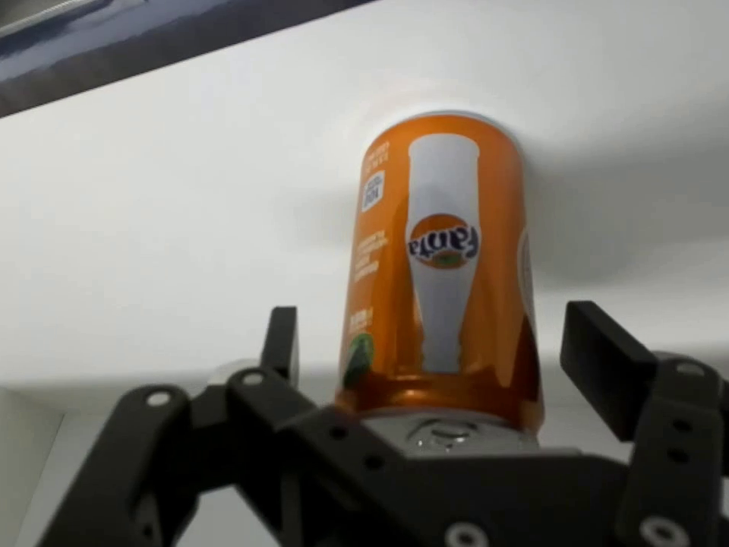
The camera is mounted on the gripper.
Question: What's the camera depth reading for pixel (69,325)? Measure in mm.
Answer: Approximately 351 mm.

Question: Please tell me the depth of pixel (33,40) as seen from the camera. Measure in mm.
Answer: Approximately 872 mm.

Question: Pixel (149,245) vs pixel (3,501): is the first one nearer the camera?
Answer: Yes.

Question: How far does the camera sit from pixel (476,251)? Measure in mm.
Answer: Approximately 162 mm.

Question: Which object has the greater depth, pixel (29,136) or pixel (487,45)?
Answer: Pixel (29,136).

